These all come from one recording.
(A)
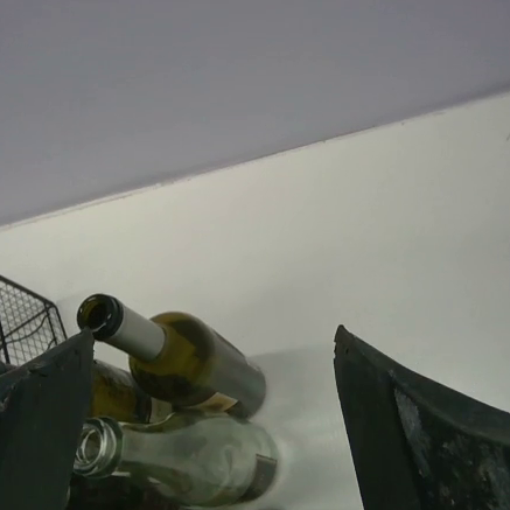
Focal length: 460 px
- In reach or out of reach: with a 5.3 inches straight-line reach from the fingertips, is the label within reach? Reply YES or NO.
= NO
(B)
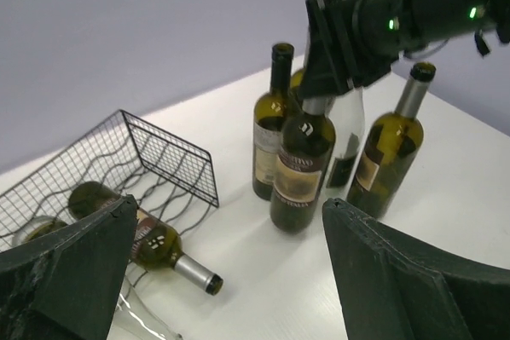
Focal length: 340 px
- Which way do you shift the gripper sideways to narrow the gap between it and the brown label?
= right
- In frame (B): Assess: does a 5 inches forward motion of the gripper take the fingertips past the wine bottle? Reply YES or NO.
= NO
